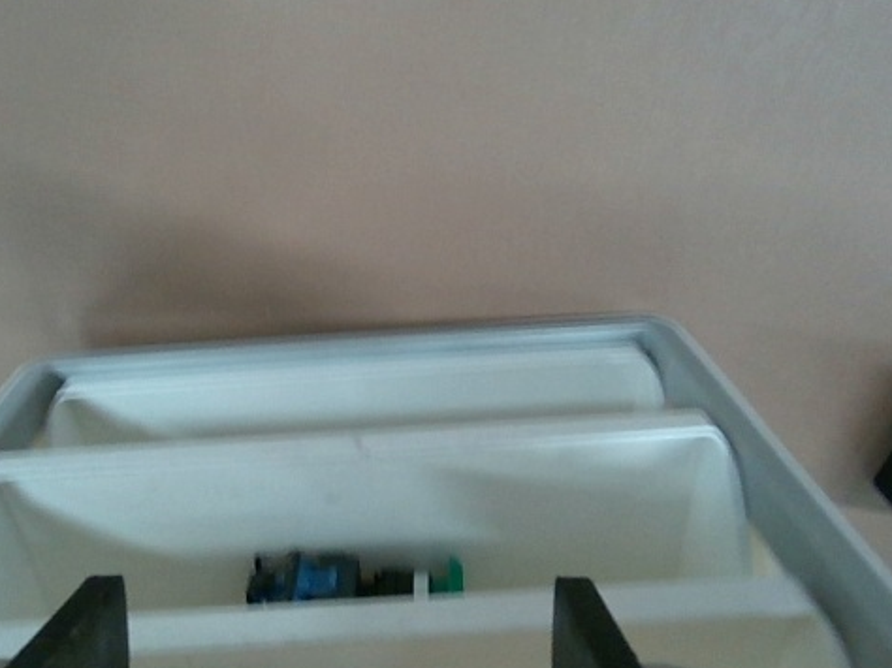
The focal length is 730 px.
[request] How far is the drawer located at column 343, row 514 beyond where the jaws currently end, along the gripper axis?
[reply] 9.4 centimeters or so.
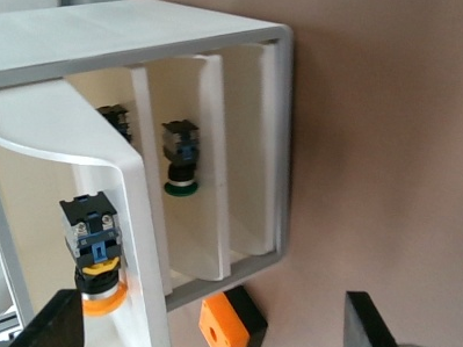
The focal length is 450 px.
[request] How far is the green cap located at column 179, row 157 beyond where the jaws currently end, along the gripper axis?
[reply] 31.3 centimeters or so.
